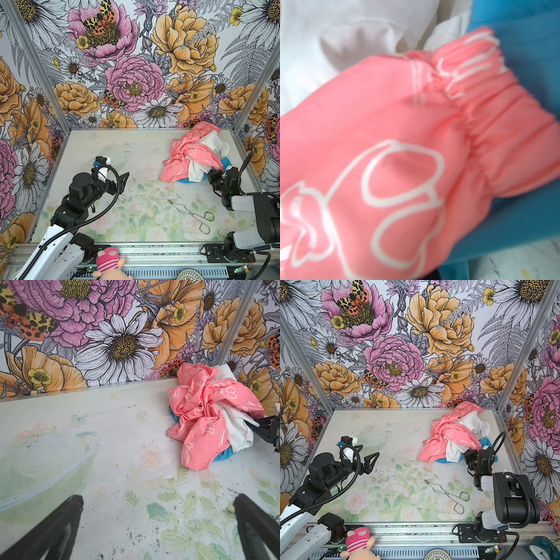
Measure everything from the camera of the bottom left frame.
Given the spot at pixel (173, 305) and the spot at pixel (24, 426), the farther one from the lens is the spot at pixel (173, 305).
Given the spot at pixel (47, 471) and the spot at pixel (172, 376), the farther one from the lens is the spot at pixel (172, 376).
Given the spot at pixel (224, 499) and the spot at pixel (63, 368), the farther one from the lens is the spot at pixel (63, 368).
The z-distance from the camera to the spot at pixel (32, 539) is 3 inches.
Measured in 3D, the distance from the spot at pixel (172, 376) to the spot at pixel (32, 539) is 31 inches.
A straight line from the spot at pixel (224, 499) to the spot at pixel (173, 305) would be 24 inches long.
